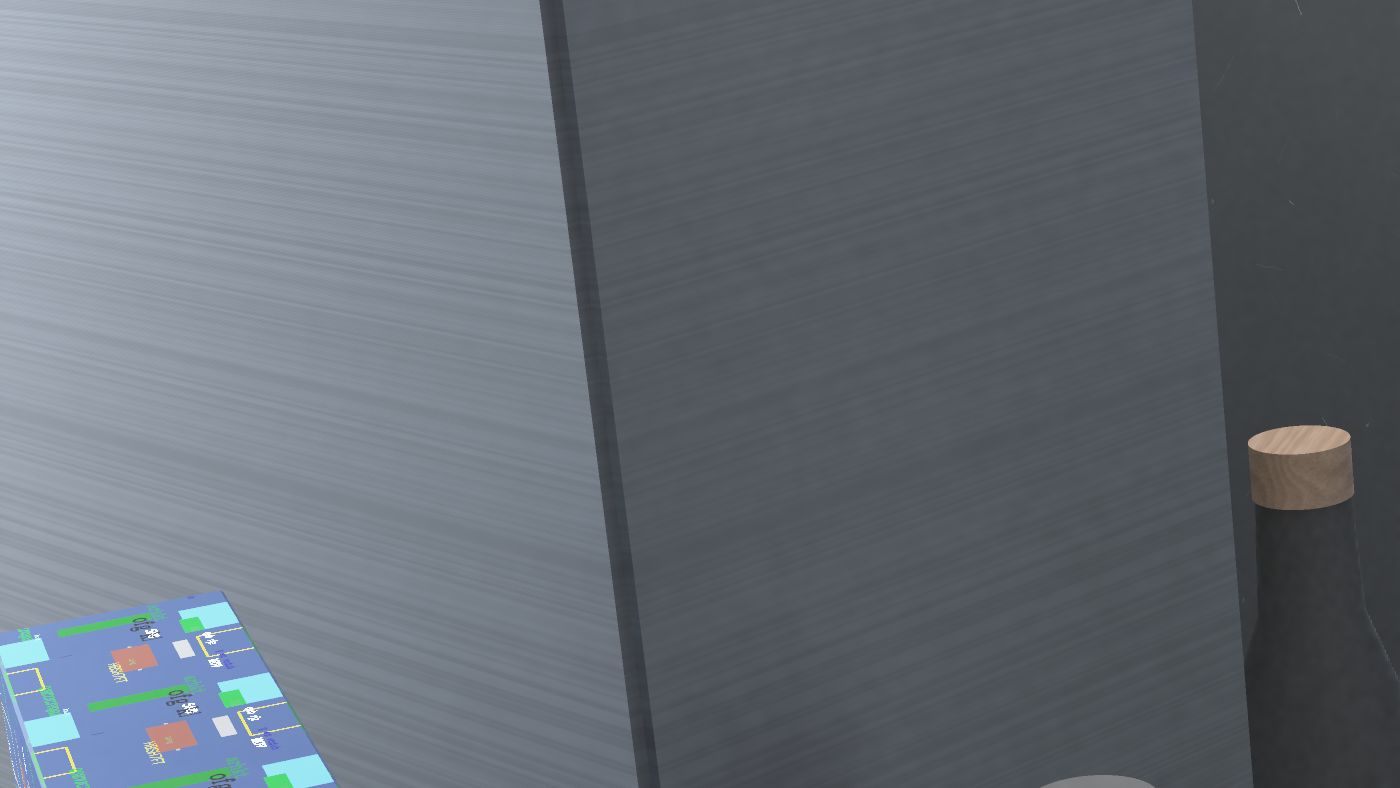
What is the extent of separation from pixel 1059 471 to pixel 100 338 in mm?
256

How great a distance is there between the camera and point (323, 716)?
863 mm

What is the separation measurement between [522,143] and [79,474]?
24.7 centimetres

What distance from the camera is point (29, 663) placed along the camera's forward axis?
29.21 inches

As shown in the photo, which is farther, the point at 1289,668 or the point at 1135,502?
the point at 1289,668

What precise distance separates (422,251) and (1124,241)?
6.86 inches

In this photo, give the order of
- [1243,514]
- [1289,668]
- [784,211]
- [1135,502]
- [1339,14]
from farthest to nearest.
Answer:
[1243,514], [1339,14], [1289,668], [1135,502], [784,211]

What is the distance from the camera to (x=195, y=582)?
0.90 metres

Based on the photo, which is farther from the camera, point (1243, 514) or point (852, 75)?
point (1243, 514)

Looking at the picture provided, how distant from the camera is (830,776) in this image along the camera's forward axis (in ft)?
2.61

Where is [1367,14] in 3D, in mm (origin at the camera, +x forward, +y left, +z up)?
(1368, -263, 150)

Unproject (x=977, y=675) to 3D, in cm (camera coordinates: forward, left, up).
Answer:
(82.1, -6.6, -6.7)

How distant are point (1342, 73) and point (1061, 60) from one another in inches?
23.60

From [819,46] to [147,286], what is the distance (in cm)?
20.7

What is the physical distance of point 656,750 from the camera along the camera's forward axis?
29.94 inches

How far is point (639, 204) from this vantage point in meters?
0.74

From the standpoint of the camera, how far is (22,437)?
0.95 metres

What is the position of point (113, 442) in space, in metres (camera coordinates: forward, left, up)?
(0.914, 0.154, -0.013)

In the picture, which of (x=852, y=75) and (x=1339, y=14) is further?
(x=1339, y=14)

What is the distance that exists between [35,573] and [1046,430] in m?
0.31

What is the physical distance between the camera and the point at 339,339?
2.668 feet

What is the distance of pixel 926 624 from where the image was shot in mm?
808

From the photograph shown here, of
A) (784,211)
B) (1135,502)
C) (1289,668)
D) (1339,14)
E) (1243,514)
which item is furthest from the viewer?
(1243,514)
